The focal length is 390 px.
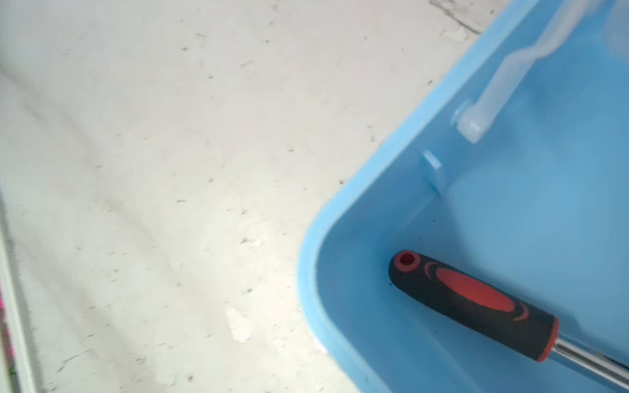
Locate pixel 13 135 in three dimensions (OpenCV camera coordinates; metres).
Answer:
(-0.180, -0.032, 0.268)

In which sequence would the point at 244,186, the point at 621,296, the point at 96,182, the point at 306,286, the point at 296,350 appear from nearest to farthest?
the point at 306,286, the point at 621,296, the point at 296,350, the point at 244,186, the point at 96,182

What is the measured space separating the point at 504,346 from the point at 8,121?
307 mm

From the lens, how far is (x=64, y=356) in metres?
0.233

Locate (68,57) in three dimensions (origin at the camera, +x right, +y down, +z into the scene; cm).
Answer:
(-14.3, -7.4, 26.2)

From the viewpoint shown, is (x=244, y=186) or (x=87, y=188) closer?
(x=244, y=186)

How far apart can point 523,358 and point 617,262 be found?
0.053 meters

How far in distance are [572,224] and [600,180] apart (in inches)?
0.80

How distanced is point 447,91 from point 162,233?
167mm

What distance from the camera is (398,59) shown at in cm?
19.1

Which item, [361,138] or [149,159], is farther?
[149,159]

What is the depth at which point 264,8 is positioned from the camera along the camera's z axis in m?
0.221

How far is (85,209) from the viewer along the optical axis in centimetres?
24.2

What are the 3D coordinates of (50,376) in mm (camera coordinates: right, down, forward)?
(-148, 97, 234)

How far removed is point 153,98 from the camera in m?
0.237

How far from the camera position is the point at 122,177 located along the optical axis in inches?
9.31

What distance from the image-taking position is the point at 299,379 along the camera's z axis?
0.185 metres

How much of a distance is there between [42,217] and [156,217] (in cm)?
7.8

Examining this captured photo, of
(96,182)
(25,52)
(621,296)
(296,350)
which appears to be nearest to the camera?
(621,296)

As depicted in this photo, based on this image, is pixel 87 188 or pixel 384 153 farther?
pixel 87 188

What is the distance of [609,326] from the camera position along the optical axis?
14.3 cm

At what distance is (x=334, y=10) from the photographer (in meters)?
0.207

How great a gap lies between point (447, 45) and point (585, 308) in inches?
4.92
